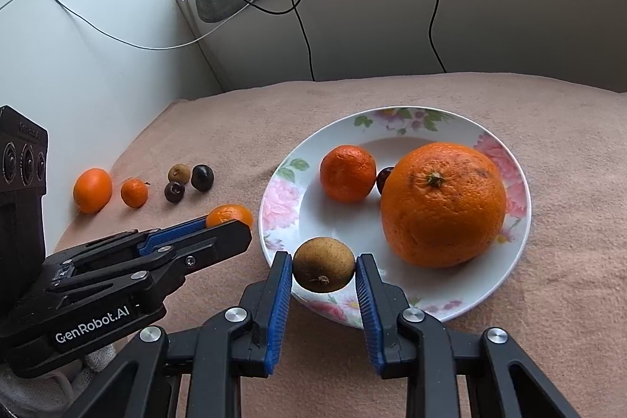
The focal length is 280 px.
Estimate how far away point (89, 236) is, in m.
0.302
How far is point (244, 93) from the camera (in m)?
0.419
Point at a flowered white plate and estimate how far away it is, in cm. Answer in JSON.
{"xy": [296, 211], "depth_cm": 20.0}
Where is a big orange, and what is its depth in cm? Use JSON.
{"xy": [442, 200], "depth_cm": 12.3}
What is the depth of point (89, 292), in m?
0.075
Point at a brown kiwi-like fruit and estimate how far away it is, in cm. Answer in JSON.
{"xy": [324, 263], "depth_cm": 11.4}
